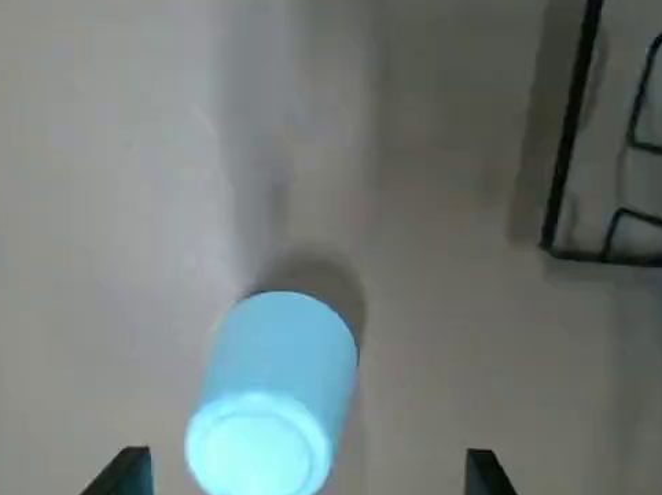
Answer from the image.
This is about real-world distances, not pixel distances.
| range pixel (x=610, y=130) to pixel (x=548, y=210) | 4.3 centimetres |
| distance between pixel (x=368, y=98) and pixel (x=394, y=480) | 20.2 centimetres |
| d(pixel (x=81, y=178), pixel (x=363, y=477)) | 21.2 centimetres |
| pixel (x=363, y=477) depth estimate | 28.7 centimetres |
| pixel (x=394, y=480) distance from lens | 28.7 centimetres |
| pixel (x=548, y=210) depth (from camera) | 24.6 centimetres |
| estimated depth of pixel (x=368, y=98) | 23.9 centimetres |
| camera range to pixel (x=308, y=21) | 23.2 centimetres |
